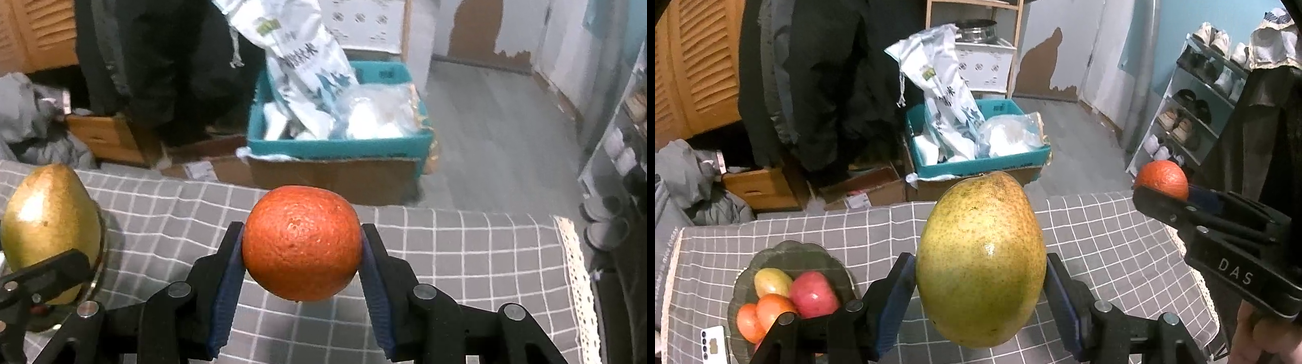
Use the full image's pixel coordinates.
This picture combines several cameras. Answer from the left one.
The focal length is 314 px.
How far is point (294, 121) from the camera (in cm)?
63.9
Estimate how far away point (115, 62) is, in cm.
60.5
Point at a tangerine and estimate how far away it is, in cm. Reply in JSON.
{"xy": [301, 243], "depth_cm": 9.3}
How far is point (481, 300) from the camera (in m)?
0.312
